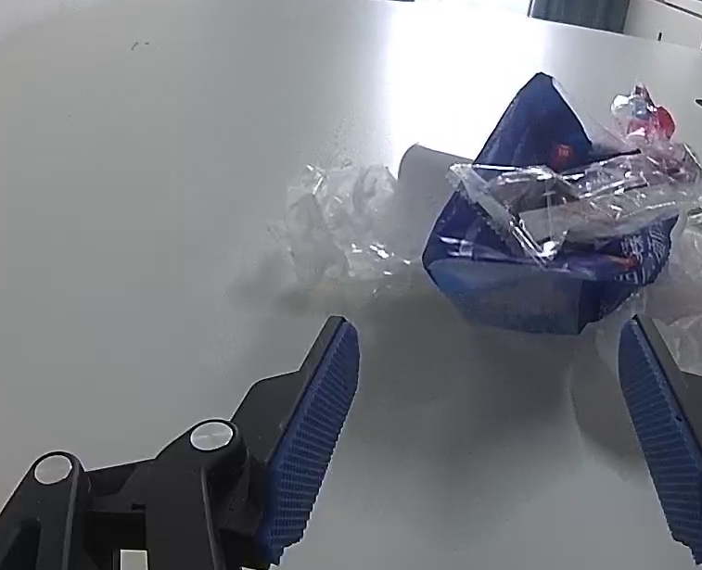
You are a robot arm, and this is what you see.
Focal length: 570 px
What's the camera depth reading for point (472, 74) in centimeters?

65.7 cm.

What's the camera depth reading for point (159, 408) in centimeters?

23.2 cm.

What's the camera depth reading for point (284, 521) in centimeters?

8.5 cm.

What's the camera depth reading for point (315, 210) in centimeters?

28.4 cm.

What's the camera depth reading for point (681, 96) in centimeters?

68.8 cm.

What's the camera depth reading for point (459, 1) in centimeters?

317.7 cm.

